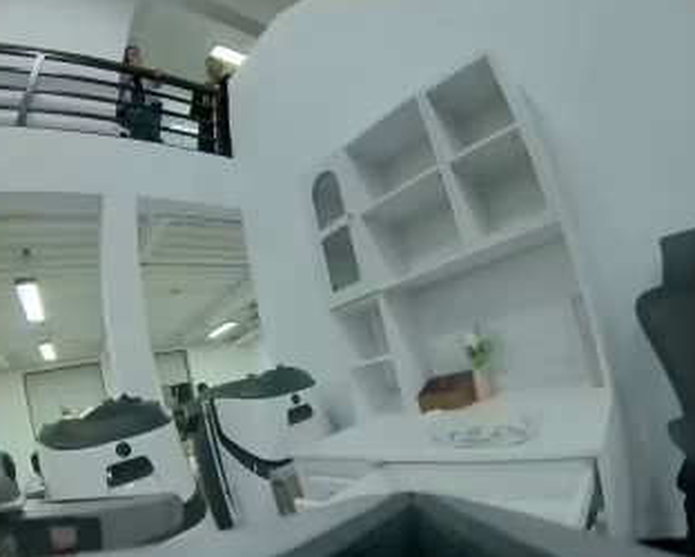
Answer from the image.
(1) Is the point at (183, 486) less than 160 centimetres away from where the picture was taken? True or false?
Solution: True.
(2) How far into the scene is the point at (435, 94), counting from the camera (cm)? Just the number.
Solution: 112.4
(3) Would the point at (333, 186) be more than 300 centimetres from the camera in this shot? True or false?
Solution: False.
(4) Work out how far the point at (286, 241) is from the camera's viewpoint. (Unit: cm) Just the number.
Solution: 206.4
(5) So how much further back is the point at (197, 364) than the point at (157, 413), then (cm)? Just the number.
Solution: 443.0
